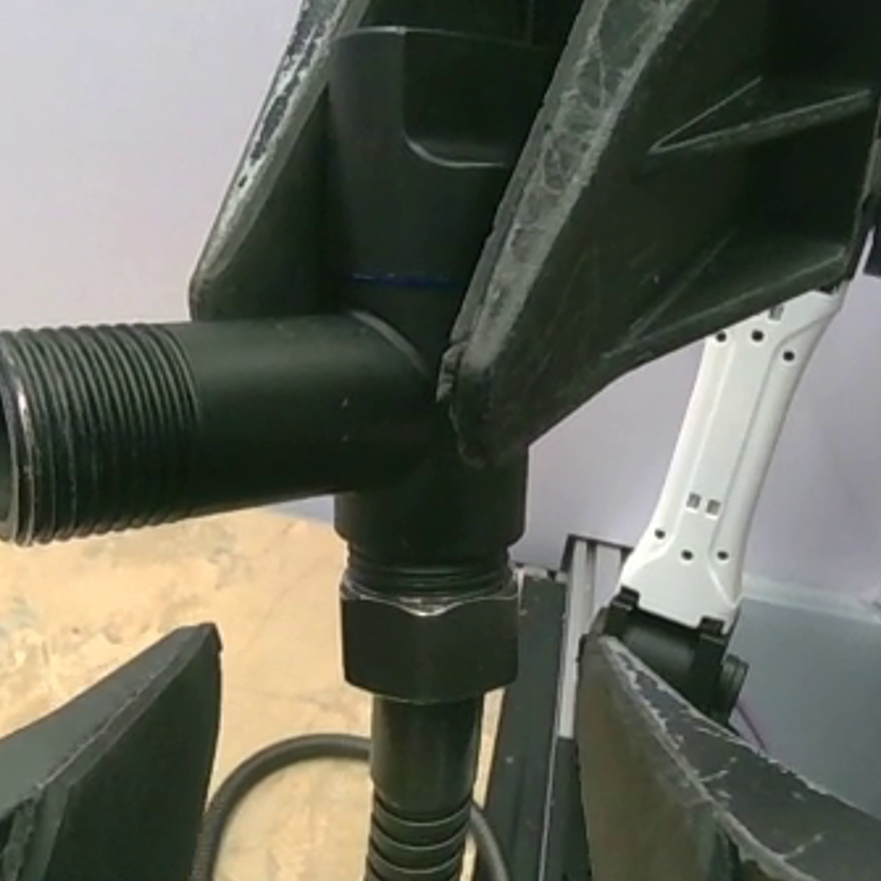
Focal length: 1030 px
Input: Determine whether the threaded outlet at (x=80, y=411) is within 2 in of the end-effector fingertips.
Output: no
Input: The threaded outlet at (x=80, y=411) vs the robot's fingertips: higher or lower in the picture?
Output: higher
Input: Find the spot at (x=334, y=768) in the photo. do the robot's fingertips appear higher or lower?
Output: higher
